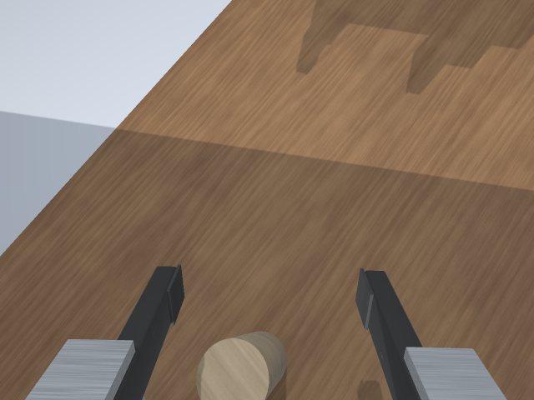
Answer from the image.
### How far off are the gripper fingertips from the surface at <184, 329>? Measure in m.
0.127

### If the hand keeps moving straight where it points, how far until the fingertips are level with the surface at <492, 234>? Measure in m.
0.082

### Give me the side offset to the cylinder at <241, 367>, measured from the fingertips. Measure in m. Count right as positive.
-0.013

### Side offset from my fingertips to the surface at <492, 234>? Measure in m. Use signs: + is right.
+0.146

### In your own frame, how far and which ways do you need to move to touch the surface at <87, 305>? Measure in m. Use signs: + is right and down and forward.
(-0.139, +0.088, +0.083)

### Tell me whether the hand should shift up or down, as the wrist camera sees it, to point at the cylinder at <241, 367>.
down

